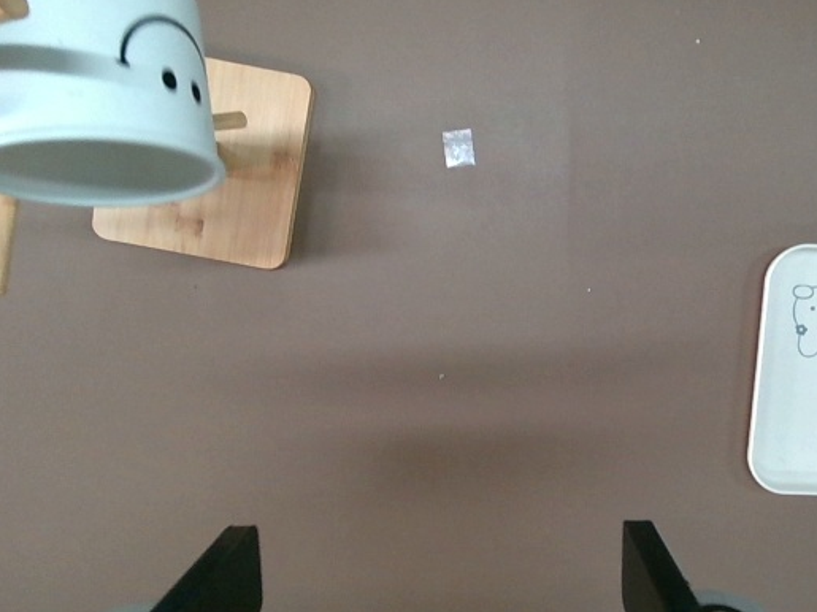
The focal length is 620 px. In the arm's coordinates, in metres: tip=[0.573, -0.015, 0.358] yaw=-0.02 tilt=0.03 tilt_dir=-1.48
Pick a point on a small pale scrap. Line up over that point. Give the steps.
Small pale scrap: at (459, 154)
Where the gripper would land: (471, 327)
Error right in the image ≈ -0.007 m
Error up in the image ≈ 0.146 m
Image right, in the arm's axes = (cos(yaw), sin(yaw)) = (cos(-0.02), sin(-0.02)) = (1.000, -0.020)
Image up, in the arm's axes = (-sin(yaw), cos(yaw)) = (0.020, 1.000)
Move = error right · image right + error up · image up = -0.007 · (1.000, -0.020) + 0.146 · (0.020, 1.000) = (-0.004, 0.146) m
Goal = tip + move = (0.573, -0.015) + (-0.004, 0.146) = (0.569, 0.131) m
Length of the move = √((-0.004)² + 0.146²) = 0.146 m
Lined up before the move (within 0.02 m)? 0.146 ≥ 0.02, so no
